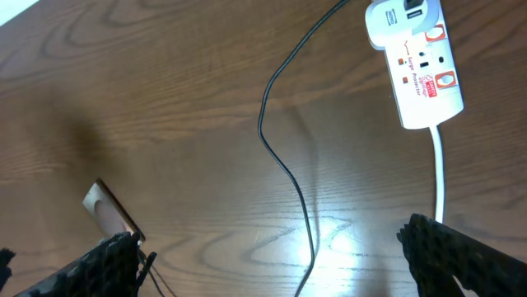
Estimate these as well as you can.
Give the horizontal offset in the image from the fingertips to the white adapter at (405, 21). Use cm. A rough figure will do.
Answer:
right 15cm
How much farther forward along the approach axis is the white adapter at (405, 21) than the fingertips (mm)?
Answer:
around 235mm
